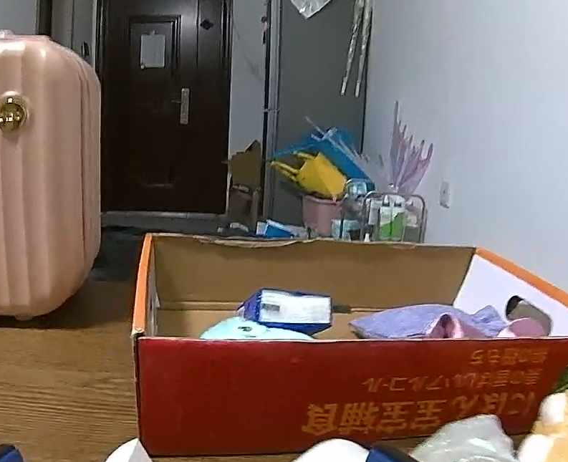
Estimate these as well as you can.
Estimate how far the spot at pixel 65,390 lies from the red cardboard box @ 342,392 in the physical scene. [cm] around 18.0 cm
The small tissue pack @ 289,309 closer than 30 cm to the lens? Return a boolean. false
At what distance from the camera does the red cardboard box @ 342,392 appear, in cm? around 27.0 cm
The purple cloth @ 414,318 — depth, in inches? around 15.4 in
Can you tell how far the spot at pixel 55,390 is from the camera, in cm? around 31.4 cm
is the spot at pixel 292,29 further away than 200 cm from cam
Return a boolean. true
